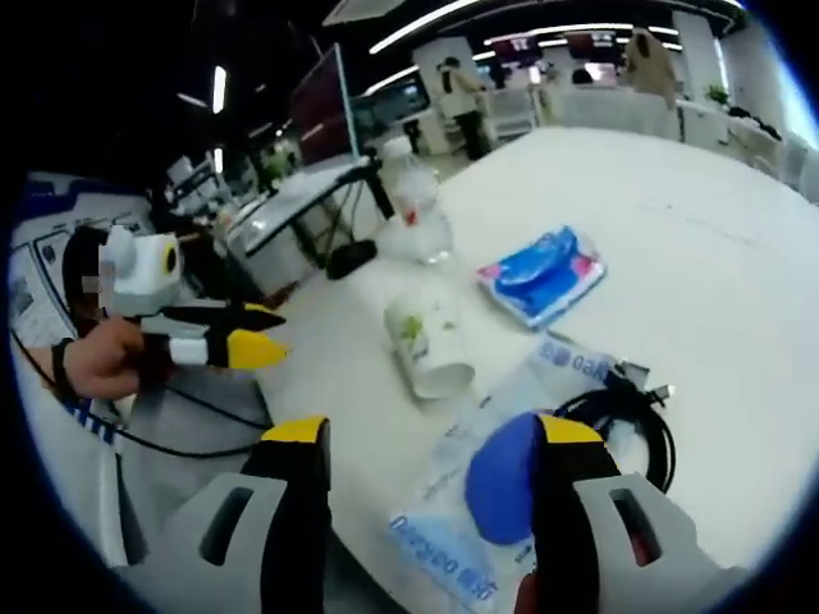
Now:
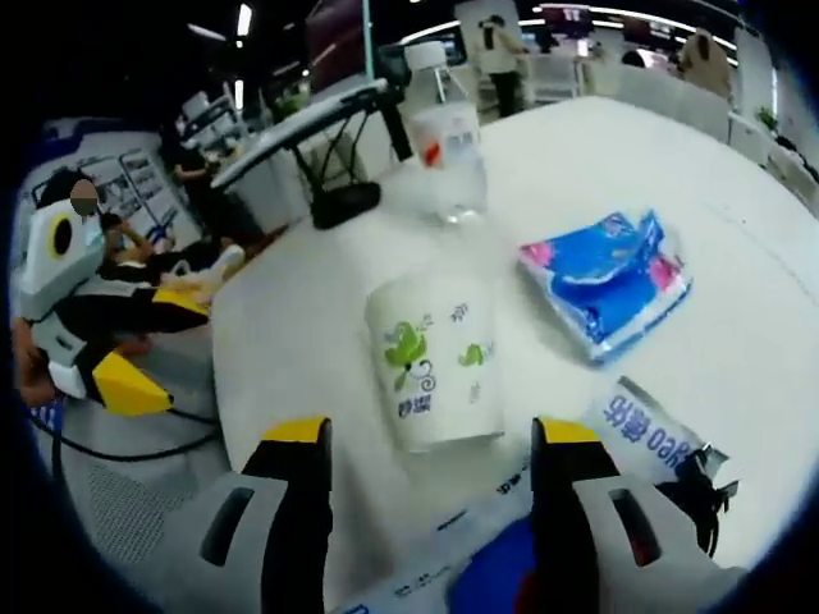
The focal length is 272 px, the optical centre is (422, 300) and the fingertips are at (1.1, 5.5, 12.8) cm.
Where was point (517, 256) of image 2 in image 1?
[476, 276]
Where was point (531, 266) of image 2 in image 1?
[485, 281]
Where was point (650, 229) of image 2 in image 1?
[567, 239]
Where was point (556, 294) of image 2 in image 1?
[500, 293]
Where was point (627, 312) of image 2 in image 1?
[553, 296]
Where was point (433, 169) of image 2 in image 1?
[412, 227]
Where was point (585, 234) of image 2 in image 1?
[525, 253]
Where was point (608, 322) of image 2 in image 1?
[539, 304]
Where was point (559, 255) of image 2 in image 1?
[506, 269]
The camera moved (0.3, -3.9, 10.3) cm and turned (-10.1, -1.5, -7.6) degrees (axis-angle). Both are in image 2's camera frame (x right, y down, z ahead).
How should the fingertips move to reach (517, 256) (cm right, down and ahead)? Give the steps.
Match in image 1: (476, 276)
Lens distortion: too large to triangulate
Depth ≈ 21.1 cm
Right of the camera ≈ 7.7 cm
Down from the camera ≈ -3.6 cm
Offset = (right, down, depth) - fingertips = (7.7, -3.6, 21.1) - (1.1, 5.5, 12.8) = (6.6, -9.1, 8.3) cm
Between the fingers? no
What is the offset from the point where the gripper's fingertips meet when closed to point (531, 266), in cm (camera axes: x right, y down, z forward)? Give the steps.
Match in image 1: (485, 281)
Lens distortion: too large to triangulate
Depth ≈ 17.2 cm
Right of the camera ≈ 7.3 cm
Down from the camera ≈ -2.3 cm
Offset = (right, down, depth) - fingertips = (7.3, -2.3, 17.2) - (1.1, 5.5, 12.8) = (6.2, -7.8, 4.4) cm
Between the fingers? no
